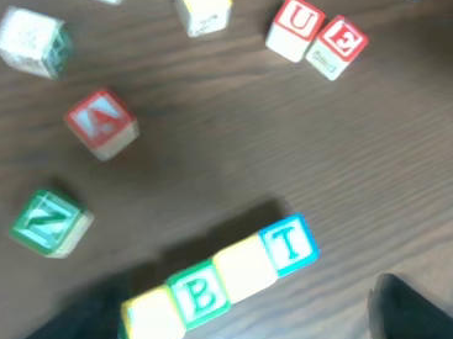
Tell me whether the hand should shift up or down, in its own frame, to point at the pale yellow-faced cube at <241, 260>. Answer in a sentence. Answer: In the gripper's frame, pointing straight at the pale yellow-faced cube at <241, 260> requires the gripper to move down.
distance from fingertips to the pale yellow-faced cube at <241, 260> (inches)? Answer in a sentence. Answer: The gap between the jaw tips and the pale yellow-faced cube at <241, 260> is about 5.7 inches.
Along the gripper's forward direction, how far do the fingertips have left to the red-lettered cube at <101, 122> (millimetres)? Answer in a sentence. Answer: The remaining forward travel before the fingers are even with the red-lettered cube at <101, 122> is 157 millimetres.
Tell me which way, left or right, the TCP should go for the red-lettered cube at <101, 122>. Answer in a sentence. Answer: To bring the tool in line with the red-lettered cube at <101, 122>, nudge it left.
